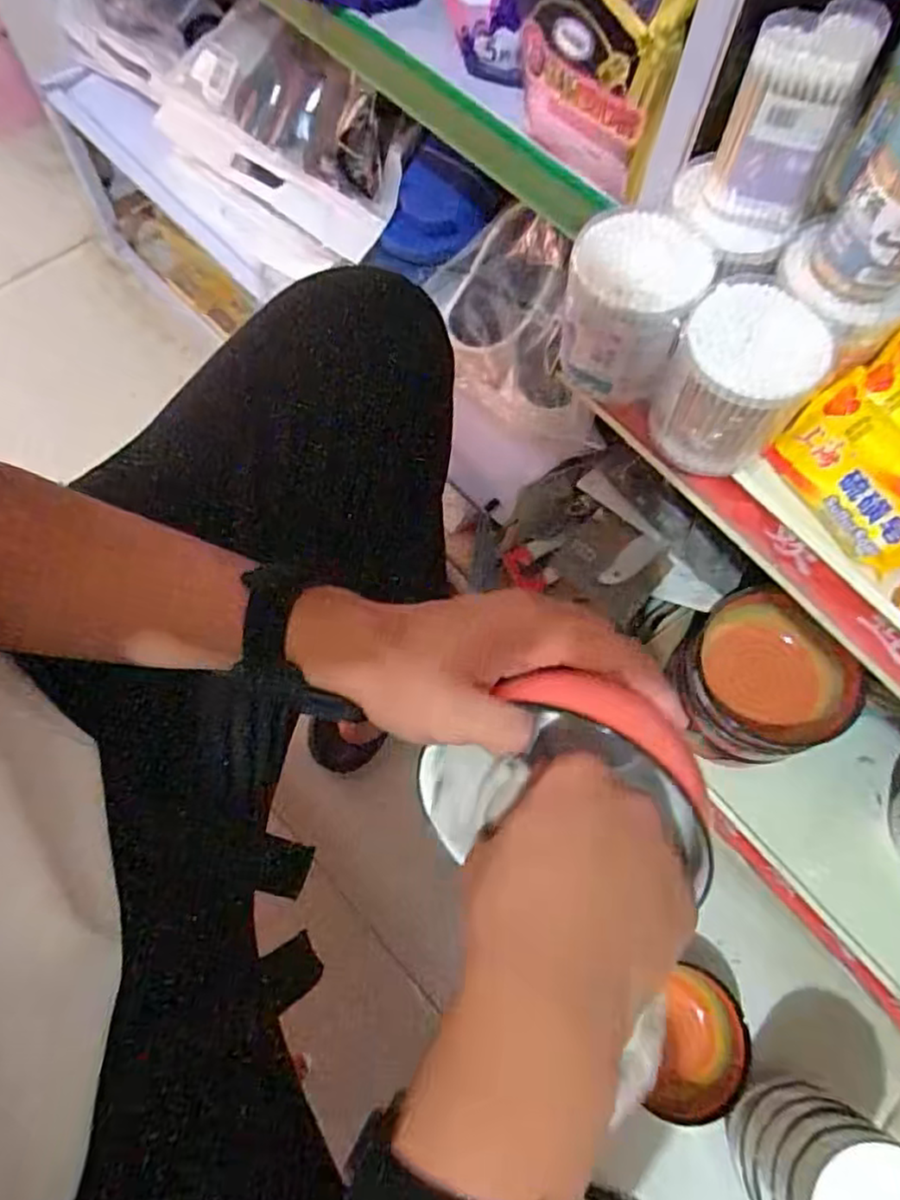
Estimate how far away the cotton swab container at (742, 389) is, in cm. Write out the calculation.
Edge pixels: (800, 301), (664, 457)
Physical span ≈ 11.1 cm
Span in the image = sqrt((800 - 664)^2 + (457 - 301)^2) = 207 px
Focal length ≈ 680 px
Distance = focal length * physical span / span in the image = 680 * 11.1 / 207 = 36.5 cm
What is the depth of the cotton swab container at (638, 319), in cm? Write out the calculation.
Edge pixels: (627, 210), (627, 404)
Physical span ≈ 10.7 cm
Span in the image = 404 - 210 = 194 px
Distance = focal length * physical span / span in the image = 680 * 10.7 / 194 = 37.5 cm
